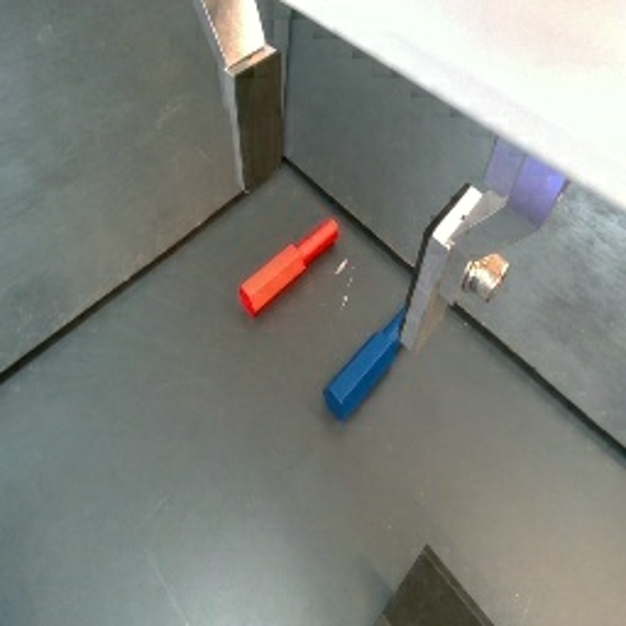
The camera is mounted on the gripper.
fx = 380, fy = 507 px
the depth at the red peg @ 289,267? Relative to the camera, the red peg @ 289,267 sits at a depth of 32.1 cm.
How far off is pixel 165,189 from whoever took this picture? The estimated depth of pixel 165,189 from the camera is 34.2 cm.
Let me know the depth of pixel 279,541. Pixel 279,541 lies at roughly 23.8 cm from the camera.
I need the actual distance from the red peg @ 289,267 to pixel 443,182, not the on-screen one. Measured in 3D, the distance from the red peg @ 289,267 to pixel 443,182 is 14.1 cm.
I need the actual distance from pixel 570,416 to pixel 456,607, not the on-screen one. From pixel 570,416 to pixel 456,607 it is 15.7 cm.
